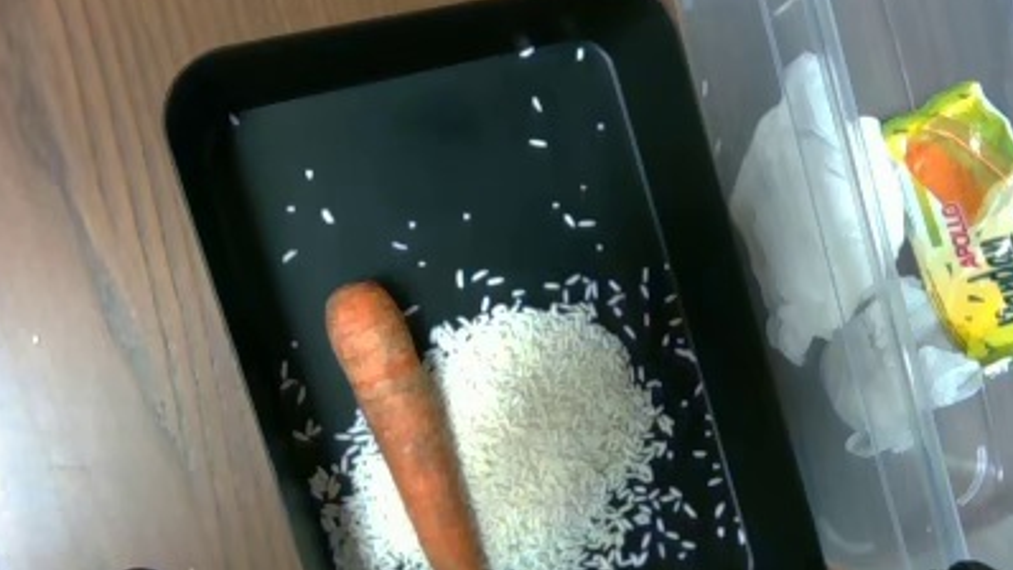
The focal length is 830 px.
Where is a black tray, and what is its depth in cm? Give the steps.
Location: (383, 103)
Endpoints: (267, 442), (748, 308)
Size in pixels = sqrt((748 - 267)^2 + (442 - 308)^2) = 499 px
Physical size: about 19.4 cm
Depth = focal length * physical size / size in pixels = 830 * 19.4 / 499 = 32.3 cm
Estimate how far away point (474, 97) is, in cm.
33.0
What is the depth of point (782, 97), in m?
0.309
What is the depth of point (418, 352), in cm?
32.0
